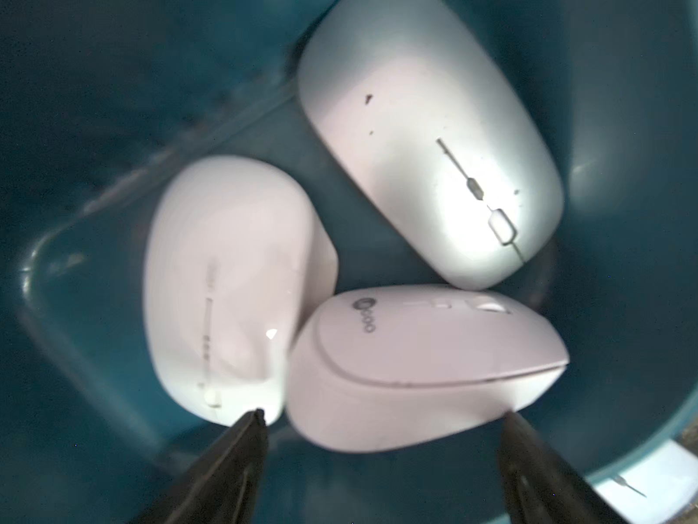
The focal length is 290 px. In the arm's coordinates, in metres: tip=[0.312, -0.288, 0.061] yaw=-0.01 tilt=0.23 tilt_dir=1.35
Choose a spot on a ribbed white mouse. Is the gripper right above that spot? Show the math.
Ribbed white mouse: at (242, 255)
Where the gripper would land: (380, 427)
Offset right in the image ≈ -0.045 m
Offset up in the image ≈ 0.051 m
Image right, in the arm's axes = (cos(yaw), sin(yaw)) = (cos(-0.01), sin(-0.01)) = (1.000, -0.010)
Image up, in the arm's axes = (-sin(yaw), cos(yaw)) = (0.010, 1.000)
Move = offset right · image right + offset up · image up = -0.045 · (1.000, -0.010) + 0.051 · (0.010, 1.000) = (-0.044, 0.051) m
Goal = tip + move = (0.312, -0.288) + (-0.044, 0.051) = (0.268, -0.237) m
Length of the move = √((-0.044)² + 0.051²) = 0.067 m
Lined up (within 0.02 m)? 0.067 ≥ 0.02, so no
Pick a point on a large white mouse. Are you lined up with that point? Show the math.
Large white mouse: at (416, 113)
Where the gripper would land: (380, 427)
Offset right in the image ≈ 0.013 m
Offset up in the image ≈ 0.092 m
Image right, in the arm's axes = (cos(yaw), sin(yaw)) = (cos(-0.01), sin(-0.01)) = (1.000, -0.010)
Image up, in the arm's axes = (-sin(yaw), cos(yaw)) = (0.010, 1.000)
Move = offset right · image right + offset up · image up = 0.013 · (1.000, -0.010) + 0.092 · (0.010, 1.000) = (0.014, 0.092) m
Goal = tip + move = (0.312, -0.288) + (0.014, 0.092) = (0.326, -0.196) m
Length of the move = √(0.014² + 0.092²) = 0.093 m
Lined up (within 0.02 m)? 0.093 ≥ 0.02, so no
